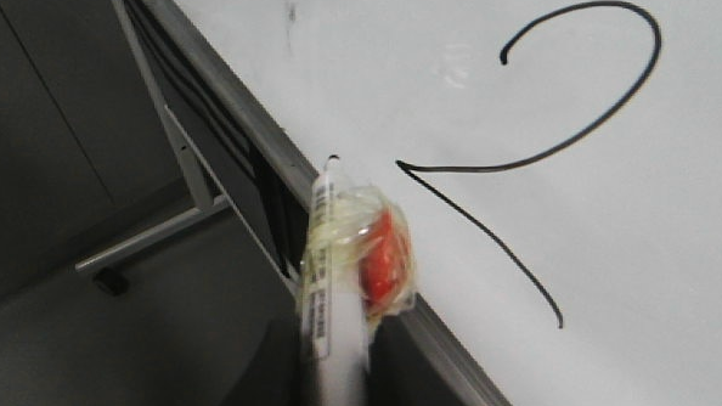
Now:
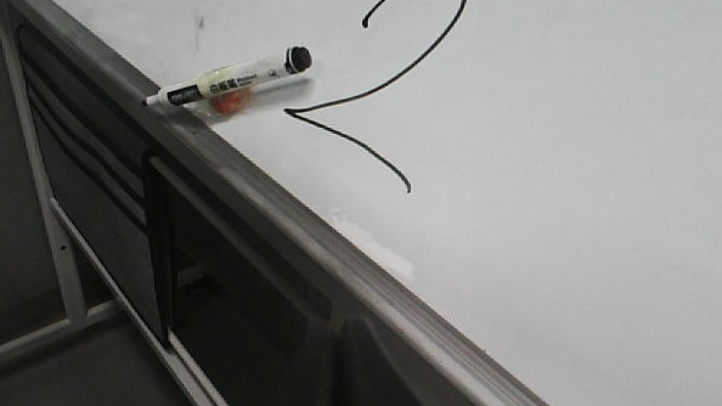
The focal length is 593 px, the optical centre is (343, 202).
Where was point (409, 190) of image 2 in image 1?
[560, 325]
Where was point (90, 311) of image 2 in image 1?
[216, 200]
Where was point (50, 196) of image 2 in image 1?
[164, 104]
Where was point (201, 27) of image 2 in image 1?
[292, 19]
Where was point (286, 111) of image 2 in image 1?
[399, 164]
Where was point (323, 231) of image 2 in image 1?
[448, 346]
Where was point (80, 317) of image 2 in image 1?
[208, 206]
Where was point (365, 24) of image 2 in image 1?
[504, 59]
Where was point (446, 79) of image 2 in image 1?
[621, 173]
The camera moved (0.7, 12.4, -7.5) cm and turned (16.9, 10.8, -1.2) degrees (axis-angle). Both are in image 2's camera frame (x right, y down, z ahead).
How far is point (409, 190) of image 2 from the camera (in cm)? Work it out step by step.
Match in image 1: (560, 325)
Lens distortion: small
Without the rotation = (560, 325) rotated by (-16.9, -10.8, 1.2) degrees = (452, 517)
Disparity in y = 517 − 190 = 327 px
Pixels from centre = 517 − 202 = 315 px
Depth = (focal length × move down − pixels from centre × move ahead) / disparity = (593 × 12.4 − 315 × (-7.5)) / 327 = (7353.2 − (-2362.5)) / 327 = 9715.7 / 327 = 29.7 cm
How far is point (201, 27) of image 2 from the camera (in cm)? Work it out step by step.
Match in image 1: (292, 19)
Lens distortion: small
Without the rotation = (292, 19) rotated by (-16.9, -10.8, 1.2) degrees = (182, 195)
Disparity in y = 195 − 27 = 168 px
Pixels from centre = 195 − 202 = -7 px
Depth = (focal length × move down − pixels from centre × move ahead) / disparity = (593 × 12.4 − (-7) × (-7.5)) / 168 = (7353.2 − 52.5) / 168 = 7300.7 / 168 = 43.5 cm
